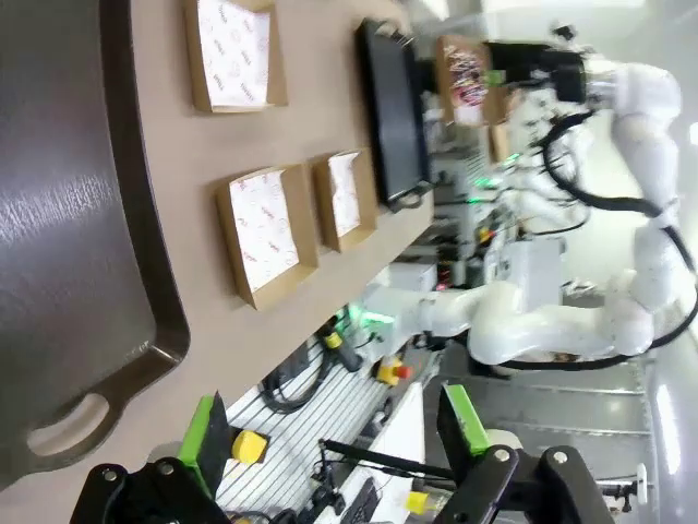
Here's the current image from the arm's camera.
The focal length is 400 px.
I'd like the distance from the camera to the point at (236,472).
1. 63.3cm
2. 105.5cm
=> 1.
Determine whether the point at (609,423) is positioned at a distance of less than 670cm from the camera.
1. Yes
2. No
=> 1.
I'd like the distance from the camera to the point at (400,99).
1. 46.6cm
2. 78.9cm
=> 2.
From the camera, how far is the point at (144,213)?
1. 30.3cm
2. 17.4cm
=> 1.
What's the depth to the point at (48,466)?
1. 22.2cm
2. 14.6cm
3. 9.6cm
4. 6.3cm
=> 1.
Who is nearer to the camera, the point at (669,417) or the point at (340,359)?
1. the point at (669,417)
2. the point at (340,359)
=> 2.
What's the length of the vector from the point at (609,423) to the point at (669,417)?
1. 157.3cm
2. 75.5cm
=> 2.
